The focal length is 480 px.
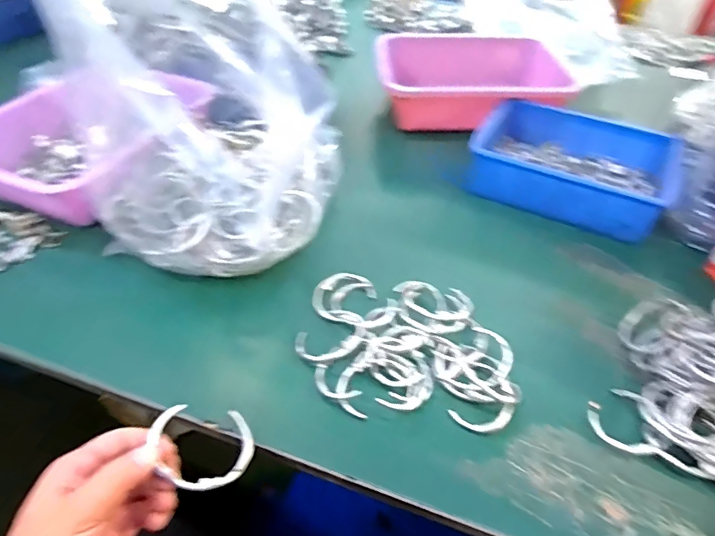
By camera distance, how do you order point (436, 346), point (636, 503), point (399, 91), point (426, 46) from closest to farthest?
point (636, 503)
point (436, 346)
point (399, 91)
point (426, 46)

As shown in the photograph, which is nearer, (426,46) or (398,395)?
(398,395)

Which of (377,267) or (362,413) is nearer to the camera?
(362,413)

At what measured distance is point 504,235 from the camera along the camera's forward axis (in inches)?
23.85

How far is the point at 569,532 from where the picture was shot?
0.364 m

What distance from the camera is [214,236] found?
489mm

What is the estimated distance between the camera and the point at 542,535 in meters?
0.367

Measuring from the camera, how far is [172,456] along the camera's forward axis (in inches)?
12.74

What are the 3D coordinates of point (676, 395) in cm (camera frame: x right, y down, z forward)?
(28.1, 11.3, 42.4)

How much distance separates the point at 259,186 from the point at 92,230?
0.790 ft

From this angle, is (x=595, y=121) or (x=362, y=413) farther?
(x=595, y=121)

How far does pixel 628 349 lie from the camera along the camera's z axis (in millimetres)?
476

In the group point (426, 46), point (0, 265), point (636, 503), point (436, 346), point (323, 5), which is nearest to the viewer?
point (636, 503)

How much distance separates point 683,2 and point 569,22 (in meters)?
1.777

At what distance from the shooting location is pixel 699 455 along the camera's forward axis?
39.0 cm

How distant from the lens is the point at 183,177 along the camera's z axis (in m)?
0.524

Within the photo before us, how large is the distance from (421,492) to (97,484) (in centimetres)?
24.2

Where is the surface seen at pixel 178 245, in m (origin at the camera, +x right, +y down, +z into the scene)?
(-0.181, -0.022, 0.488)

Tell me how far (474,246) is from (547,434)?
0.248 metres

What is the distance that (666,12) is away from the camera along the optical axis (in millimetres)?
2184

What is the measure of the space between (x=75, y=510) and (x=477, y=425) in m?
0.301

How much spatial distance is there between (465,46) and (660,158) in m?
0.400

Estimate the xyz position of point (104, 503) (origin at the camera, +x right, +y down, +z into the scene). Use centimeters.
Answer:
(-15.2, 14.1, 28.9)
